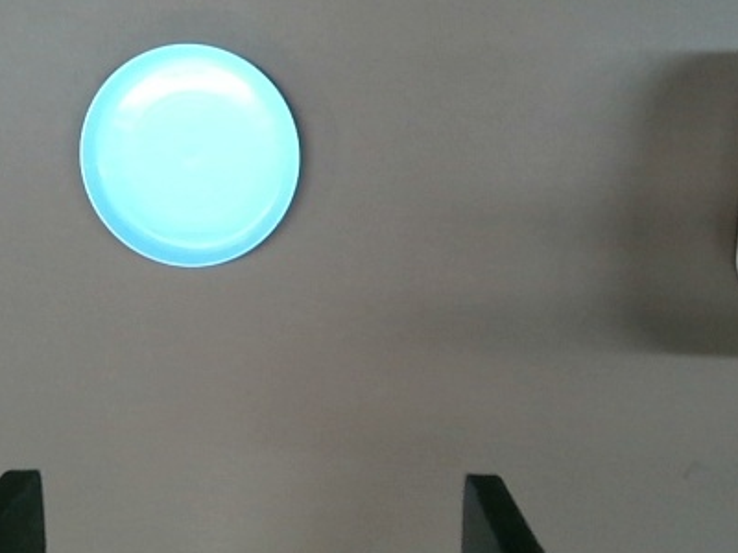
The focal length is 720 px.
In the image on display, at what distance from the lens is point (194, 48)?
1.850 feet

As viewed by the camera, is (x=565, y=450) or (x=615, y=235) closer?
(x=615, y=235)

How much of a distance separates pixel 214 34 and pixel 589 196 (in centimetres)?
34.3

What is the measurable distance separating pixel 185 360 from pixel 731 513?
0.515 meters

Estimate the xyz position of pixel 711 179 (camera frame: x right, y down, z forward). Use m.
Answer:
(0.285, -0.082, 0.624)

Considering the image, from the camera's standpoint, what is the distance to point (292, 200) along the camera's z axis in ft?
1.997

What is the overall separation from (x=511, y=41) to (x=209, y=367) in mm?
382

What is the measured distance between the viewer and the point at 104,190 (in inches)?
23.21

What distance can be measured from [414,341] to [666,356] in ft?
0.725

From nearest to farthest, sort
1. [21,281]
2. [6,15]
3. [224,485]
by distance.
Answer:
[6,15]
[21,281]
[224,485]

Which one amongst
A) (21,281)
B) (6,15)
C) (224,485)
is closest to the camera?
(6,15)

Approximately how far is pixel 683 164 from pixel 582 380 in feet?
0.667

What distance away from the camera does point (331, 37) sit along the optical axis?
1.912 ft

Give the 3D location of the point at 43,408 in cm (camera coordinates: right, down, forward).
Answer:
(-30.1, 12.2, 63.9)

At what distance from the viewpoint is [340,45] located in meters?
0.585

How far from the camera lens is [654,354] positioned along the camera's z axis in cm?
65.5

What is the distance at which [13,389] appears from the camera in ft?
2.080

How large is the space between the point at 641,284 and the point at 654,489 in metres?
0.192

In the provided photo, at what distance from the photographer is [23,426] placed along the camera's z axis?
64.2 cm

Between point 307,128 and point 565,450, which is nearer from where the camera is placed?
point 307,128

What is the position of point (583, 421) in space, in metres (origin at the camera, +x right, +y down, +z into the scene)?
(0.190, 0.129, 0.666)

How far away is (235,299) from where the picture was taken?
2.054 ft

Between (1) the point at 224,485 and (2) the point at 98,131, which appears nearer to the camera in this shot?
(2) the point at 98,131
